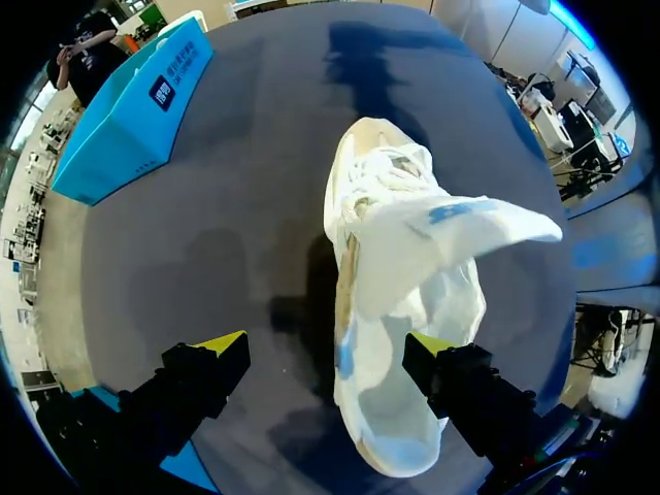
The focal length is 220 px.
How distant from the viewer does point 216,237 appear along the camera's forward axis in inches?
8.73

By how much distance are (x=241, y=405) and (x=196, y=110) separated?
441 mm

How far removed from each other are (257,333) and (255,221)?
117 millimetres

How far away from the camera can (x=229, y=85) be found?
0.268m

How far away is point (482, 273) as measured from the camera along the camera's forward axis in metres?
0.197

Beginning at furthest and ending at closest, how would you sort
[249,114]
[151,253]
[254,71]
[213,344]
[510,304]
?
[254,71] > [249,114] > [151,253] > [510,304] > [213,344]

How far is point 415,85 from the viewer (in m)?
0.243

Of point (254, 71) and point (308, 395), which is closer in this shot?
point (308, 395)

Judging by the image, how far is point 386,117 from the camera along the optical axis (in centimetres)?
23.4

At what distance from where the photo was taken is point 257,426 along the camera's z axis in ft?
0.605

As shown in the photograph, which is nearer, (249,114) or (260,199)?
(260,199)

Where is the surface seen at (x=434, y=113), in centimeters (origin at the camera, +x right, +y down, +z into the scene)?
(14.8, -19.3, 23.2)

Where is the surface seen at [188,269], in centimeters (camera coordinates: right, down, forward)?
(-16.4, 2.0, 21.8)

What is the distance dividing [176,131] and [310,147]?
0.244 meters

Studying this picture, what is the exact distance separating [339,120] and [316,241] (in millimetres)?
159

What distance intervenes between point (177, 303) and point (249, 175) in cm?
17.6

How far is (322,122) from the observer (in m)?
0.237

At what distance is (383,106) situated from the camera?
0.779ft

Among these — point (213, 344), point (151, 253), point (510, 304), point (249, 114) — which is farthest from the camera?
point (249, 114)

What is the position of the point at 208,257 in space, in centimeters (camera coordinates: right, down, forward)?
(-13.4, 0.5, 21.9)

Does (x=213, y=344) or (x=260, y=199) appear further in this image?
(x=260, y=199)

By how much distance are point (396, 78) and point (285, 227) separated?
0.946 ft

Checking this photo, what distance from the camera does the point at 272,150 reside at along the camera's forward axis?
235 mm
